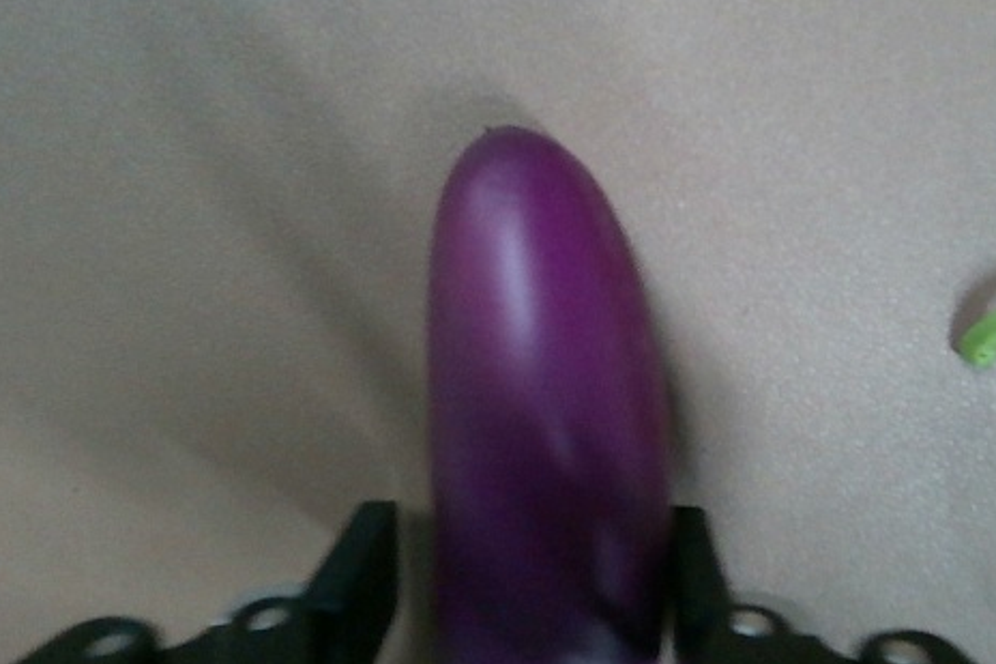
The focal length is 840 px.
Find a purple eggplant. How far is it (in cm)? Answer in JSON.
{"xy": [544, 364], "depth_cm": 13.0}
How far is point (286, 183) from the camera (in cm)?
15.3
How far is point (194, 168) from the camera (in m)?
0.153
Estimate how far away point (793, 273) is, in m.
0.152
